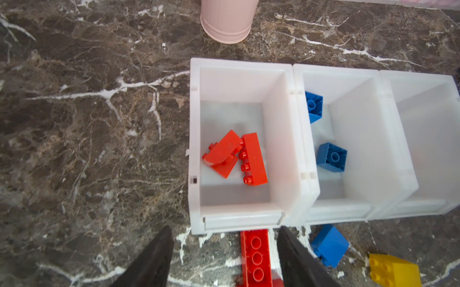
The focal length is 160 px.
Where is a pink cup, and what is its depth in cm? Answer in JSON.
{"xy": [227, 16], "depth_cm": 24.0}
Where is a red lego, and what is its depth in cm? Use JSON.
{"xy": [253, 166], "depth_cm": 20.7}
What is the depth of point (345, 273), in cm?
22.9
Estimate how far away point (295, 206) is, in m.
0.175
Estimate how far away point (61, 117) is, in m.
0.222
